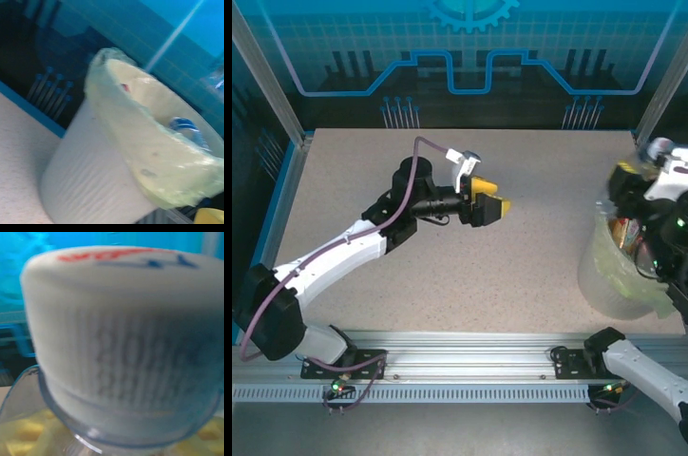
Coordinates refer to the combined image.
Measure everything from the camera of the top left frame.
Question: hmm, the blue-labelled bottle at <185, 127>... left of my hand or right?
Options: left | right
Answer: right

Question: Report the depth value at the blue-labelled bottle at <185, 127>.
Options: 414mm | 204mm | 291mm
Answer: 414mm

